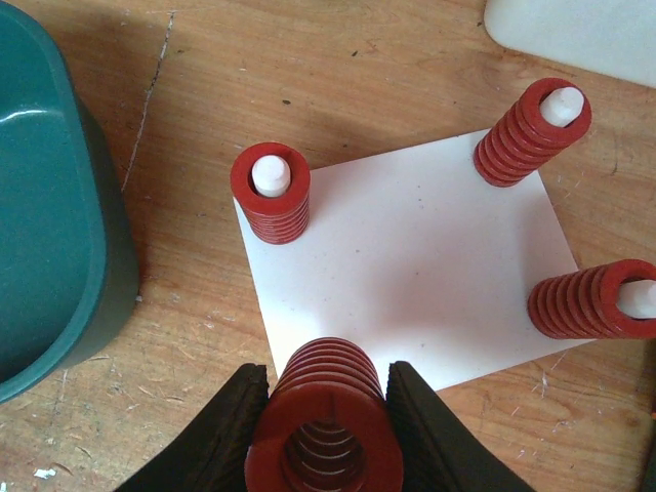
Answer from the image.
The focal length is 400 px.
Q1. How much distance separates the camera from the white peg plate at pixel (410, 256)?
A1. Approximately 19.8cm

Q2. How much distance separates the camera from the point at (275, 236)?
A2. Approximately 17.8cm

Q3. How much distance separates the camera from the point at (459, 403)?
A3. Approximately 19.8cm

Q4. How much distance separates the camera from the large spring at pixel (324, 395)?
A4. Approximately 7.9cm

